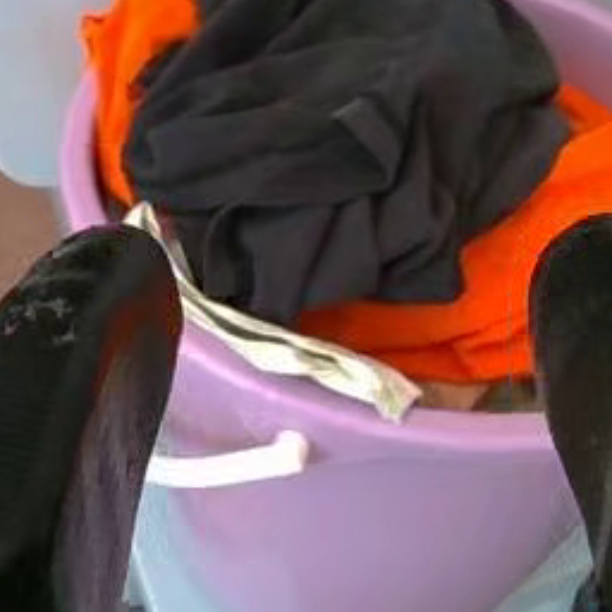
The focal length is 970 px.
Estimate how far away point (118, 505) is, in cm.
8.0
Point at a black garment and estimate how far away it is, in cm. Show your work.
Location: (355, 113)
Opposite edges: (144, 82), (528, 194)
Span in pixels = sqrt((528 - 144)^2 + (194 - 82)^2) = 400 px
Real span: about 16.4 cm
Distance = focal length * real span / span in pixels = 970 * 16.4 / 400 = 39.8 cm
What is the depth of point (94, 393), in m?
0.069
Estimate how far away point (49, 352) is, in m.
0.070
